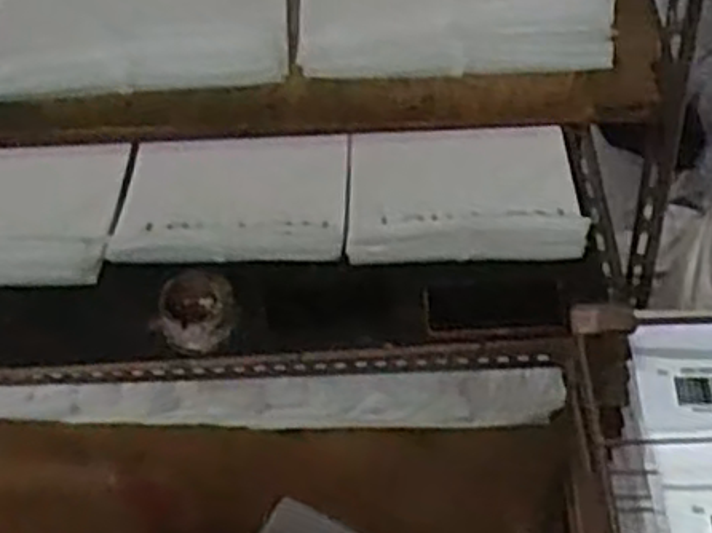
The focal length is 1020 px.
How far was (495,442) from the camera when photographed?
1.726 meters

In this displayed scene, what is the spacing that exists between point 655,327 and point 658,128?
1.276ft

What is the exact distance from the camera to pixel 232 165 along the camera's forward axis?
1.476 m

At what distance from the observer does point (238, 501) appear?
1.701m

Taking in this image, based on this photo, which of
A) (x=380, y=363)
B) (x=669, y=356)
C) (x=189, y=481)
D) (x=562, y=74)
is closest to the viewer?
(x=669, y=356)

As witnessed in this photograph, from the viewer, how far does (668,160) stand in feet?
3.415

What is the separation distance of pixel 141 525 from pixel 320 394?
0.352 meters

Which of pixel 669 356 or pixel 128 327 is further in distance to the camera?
pixel 128 327

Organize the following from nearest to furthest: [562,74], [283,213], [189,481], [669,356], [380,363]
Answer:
1. [669,356]
2. [562,74]
3. [380,363]
4. [283,213]
5. [189,481]

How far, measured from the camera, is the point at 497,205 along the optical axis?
1.425 metres

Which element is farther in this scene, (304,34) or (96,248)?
(96,248)

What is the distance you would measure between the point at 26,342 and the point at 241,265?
30.6cm

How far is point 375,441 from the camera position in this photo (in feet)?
5.572

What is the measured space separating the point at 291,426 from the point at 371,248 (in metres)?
0.450

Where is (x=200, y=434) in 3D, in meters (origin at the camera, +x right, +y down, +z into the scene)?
(-0.247, 0.267, 1.634)

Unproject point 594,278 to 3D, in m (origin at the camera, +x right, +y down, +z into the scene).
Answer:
(0.309, 0.015, 1.313)

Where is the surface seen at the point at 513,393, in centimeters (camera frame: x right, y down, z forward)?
(25.7, 20.7, 166.4)

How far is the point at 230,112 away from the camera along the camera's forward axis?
3.203 feet

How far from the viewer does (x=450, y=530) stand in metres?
1.742

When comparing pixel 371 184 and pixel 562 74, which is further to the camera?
pixel 371 184

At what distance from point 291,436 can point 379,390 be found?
168mm

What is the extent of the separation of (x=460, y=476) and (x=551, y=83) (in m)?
0.912

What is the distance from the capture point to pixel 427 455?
5.636ft
